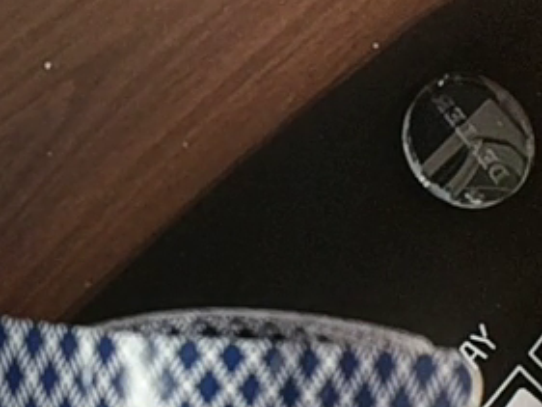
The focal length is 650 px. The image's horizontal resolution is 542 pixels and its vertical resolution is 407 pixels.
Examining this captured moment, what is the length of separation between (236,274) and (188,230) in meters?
0.028

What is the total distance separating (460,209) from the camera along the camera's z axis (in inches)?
10.72

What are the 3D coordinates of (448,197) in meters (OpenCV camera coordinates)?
(0.076, -0.003, 0.271)

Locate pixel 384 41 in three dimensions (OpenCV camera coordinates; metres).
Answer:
(0.055, -0.079, 0.306)

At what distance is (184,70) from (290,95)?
5.2 cm

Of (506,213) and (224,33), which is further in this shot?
(224,33)

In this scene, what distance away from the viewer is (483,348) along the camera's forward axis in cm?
25.3

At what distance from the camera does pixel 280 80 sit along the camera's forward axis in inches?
11.80

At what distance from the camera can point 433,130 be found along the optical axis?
277 mm

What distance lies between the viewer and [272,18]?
1.021ft

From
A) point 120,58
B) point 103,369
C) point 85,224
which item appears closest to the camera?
point 103,369

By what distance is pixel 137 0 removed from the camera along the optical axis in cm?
31.8

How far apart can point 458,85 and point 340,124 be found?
5.7cm

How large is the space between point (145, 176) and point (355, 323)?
0.112 metres

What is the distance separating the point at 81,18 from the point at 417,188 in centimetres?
18.6

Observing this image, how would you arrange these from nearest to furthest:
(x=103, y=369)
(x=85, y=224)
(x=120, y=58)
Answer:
(x=103, y=369)
(x=85, y=224)
(x=120, y=58)

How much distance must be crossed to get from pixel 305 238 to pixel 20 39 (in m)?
0.180

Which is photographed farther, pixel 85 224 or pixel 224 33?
pixel 224 33

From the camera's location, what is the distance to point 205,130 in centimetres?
29.2

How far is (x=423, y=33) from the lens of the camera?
0.298 metres

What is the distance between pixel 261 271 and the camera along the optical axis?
0.870 feet

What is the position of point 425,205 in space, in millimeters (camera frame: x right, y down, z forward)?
(66, 0, 273)

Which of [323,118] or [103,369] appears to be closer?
[103,369]
